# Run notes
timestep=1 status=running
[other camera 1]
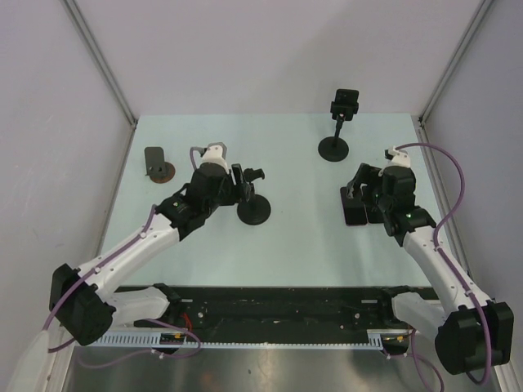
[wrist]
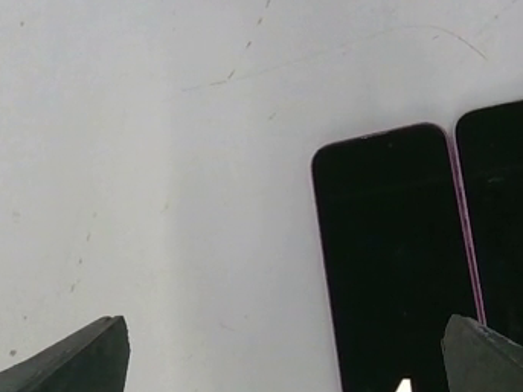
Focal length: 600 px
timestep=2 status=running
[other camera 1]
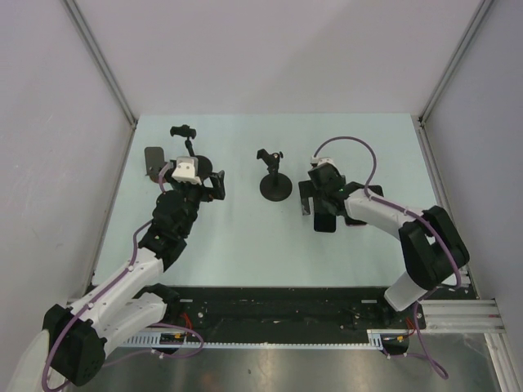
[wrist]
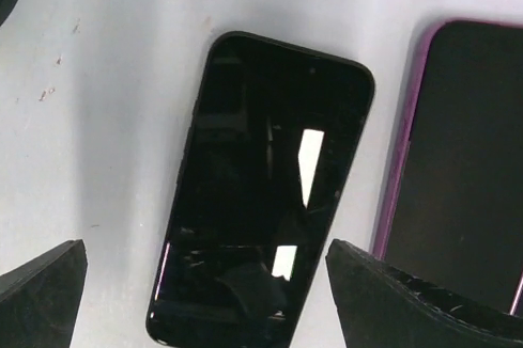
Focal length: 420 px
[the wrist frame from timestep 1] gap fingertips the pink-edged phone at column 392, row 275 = 0.151 meters
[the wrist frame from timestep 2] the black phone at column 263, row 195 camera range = 0.187 meters
